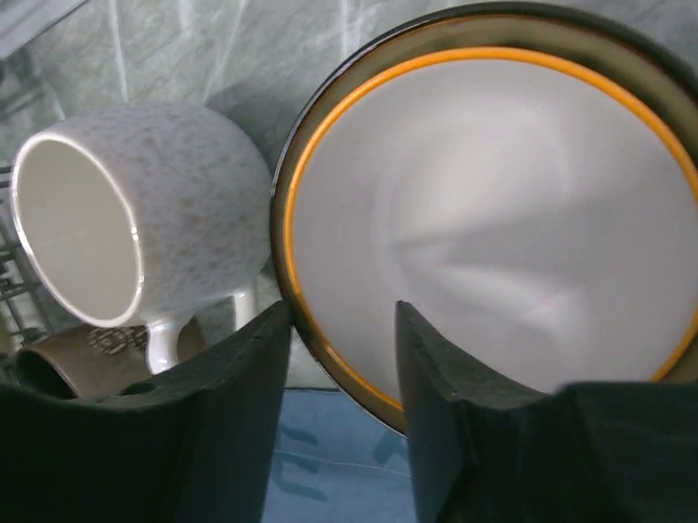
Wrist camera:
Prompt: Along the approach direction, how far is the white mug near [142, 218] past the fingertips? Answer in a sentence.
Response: To be level with the white mug near [142, 218], the gripper must still advance 21 millimeters.

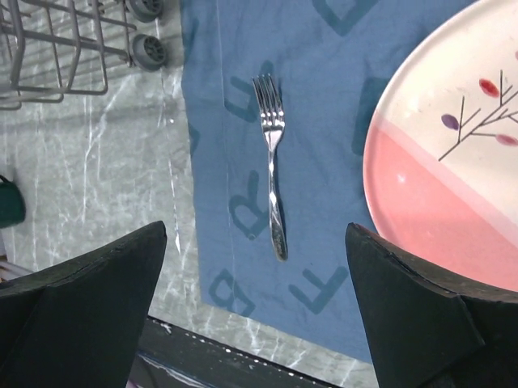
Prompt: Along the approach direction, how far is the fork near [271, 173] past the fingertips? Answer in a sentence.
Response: To be level with the fork near [271, 173], the gripper must still advance 113 millimeters.

